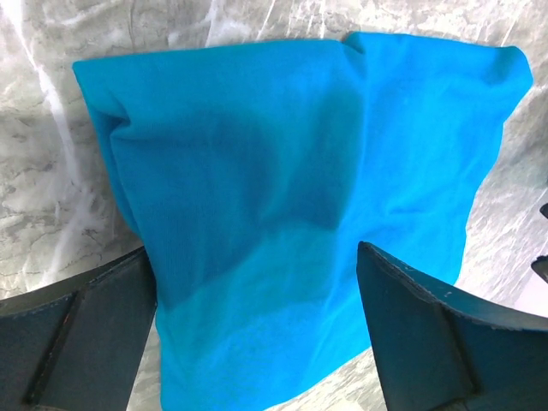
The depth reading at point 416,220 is 21.8 cm.
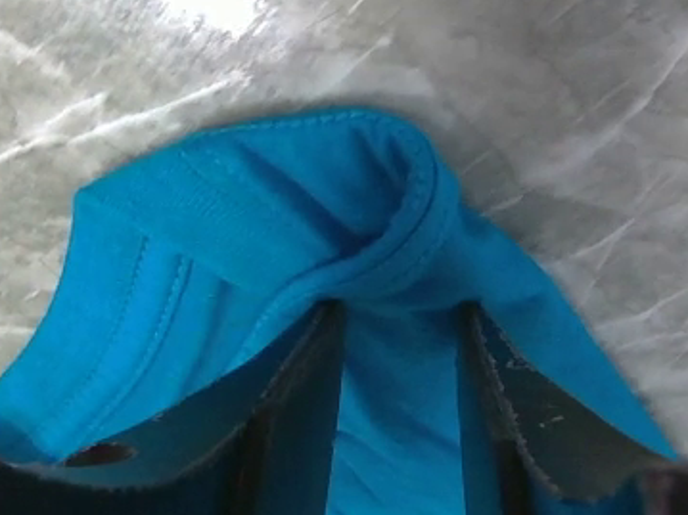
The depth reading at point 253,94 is 13.0 cm.
